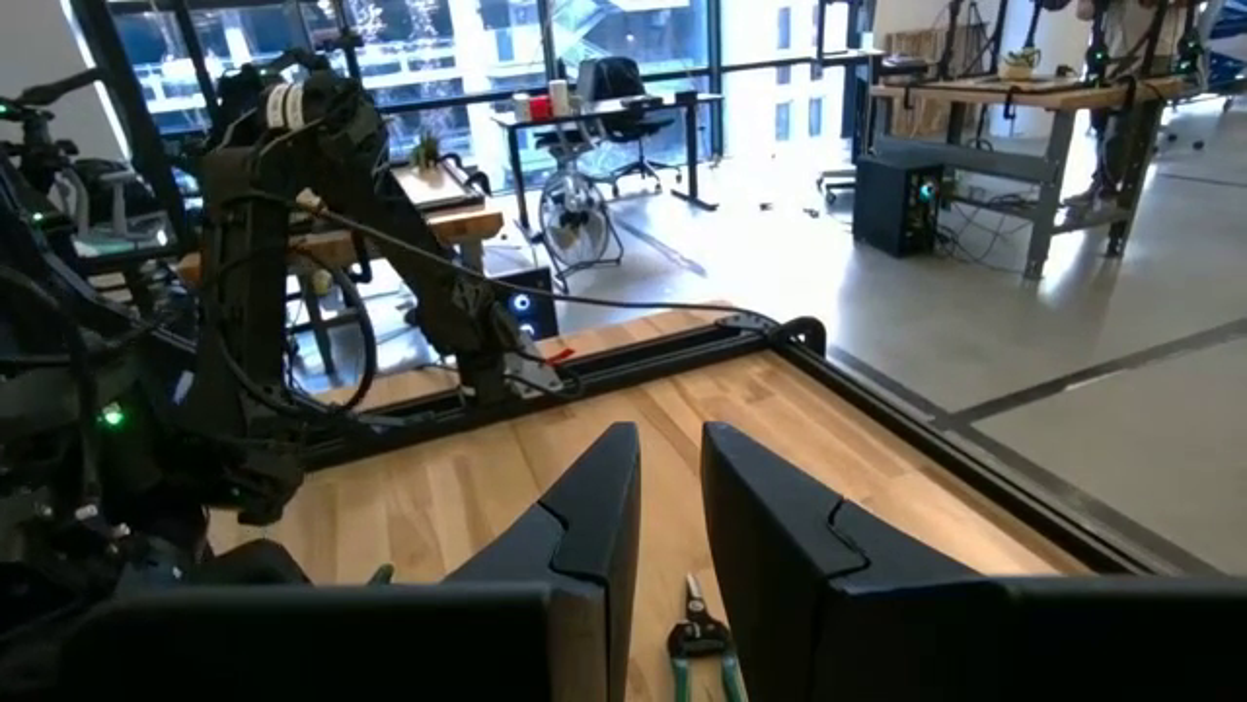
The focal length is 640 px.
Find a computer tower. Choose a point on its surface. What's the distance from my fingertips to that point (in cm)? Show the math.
Where the fingertips would meet: at (681, 453), depth ≈ 10.9 cm
Computer tower: at (899, 182), depth ≈ 330.9 cm
Ahead = object depth - fingertip depth = 330.9 - 10.9 = 320.0 cm
Right of the fingertips ≈ 145.0 cm
Down from the fingertips ≈ -86.9 cm
Total distance = √(ahead² + right² + down²) = √(320.0² + 145.0² + (-86.9)²) = 361.9 cm
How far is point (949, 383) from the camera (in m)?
2.283
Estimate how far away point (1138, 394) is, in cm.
210.8
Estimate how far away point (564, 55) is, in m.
4.539
